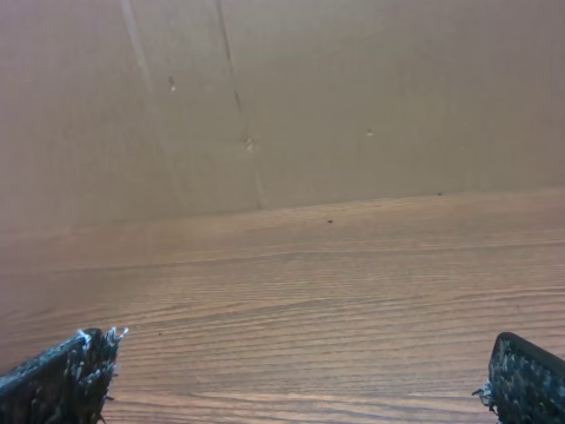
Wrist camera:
Where along the depth axis is the point at (x=361, y=205), counting from the camera? Measure in m. Reply in plain English.
Answer:
Along the camera's viewing axis, the point at (x=361, y=205) is 0.608 meters out.
Where along the depth axis is the point at (x=559, y=310), counting from the camera? Measure in m. Reply in plain English.
Answer:
Along the camera's viewing axis, the point at (x=559, y=310) is 0.331 meters out.
Where along the depth axis is the point at (x=257, y=91), counting from the camera? Measure in m. Reply in plain English.
Answer:
Along the camera's viewing axis, the point at (x=257, y=91) is 0.580 meters out.
